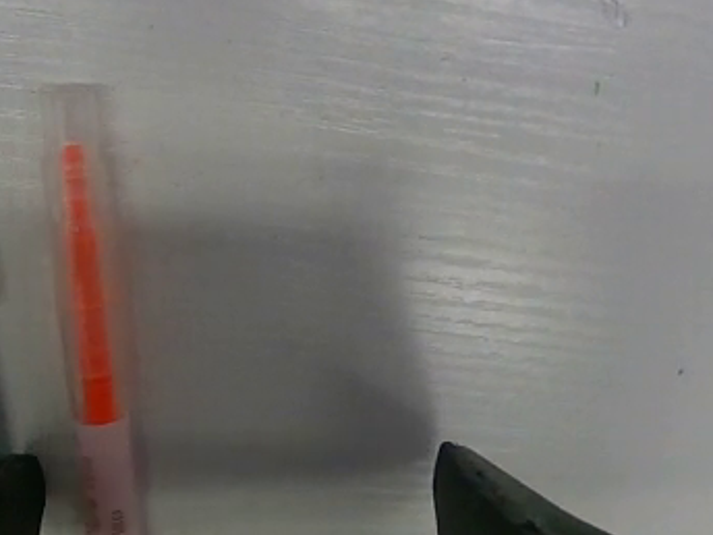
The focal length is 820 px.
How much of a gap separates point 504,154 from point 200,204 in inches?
1.94

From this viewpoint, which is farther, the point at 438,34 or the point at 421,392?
the point at 421,392

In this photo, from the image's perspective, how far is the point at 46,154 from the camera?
12.2cm

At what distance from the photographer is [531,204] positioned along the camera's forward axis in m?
0.141

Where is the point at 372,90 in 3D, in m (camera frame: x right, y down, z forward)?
(0.002, -0.027, 0.129)

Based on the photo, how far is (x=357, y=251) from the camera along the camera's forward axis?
0.451ft

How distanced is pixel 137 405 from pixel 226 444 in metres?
0.018

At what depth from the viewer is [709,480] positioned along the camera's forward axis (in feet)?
0.555

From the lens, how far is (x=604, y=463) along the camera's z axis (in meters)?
0.163

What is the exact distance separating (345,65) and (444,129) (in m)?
0.019

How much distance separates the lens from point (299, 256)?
0.136 meters

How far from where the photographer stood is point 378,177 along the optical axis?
0.134 metres

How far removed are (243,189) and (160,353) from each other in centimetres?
3.1

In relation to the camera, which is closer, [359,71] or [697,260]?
[359,71]

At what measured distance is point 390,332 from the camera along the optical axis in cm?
14.4

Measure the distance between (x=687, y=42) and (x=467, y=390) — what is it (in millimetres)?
66

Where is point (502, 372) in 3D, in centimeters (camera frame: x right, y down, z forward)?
(2.6, 1.9, 15.1)

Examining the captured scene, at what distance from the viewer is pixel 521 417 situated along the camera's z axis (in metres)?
0.155

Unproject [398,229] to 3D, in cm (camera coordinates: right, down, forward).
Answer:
(0.7, -0.6, 13.8)

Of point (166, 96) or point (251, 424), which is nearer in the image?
point (166, 96)

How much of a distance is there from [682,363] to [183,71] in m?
0.104
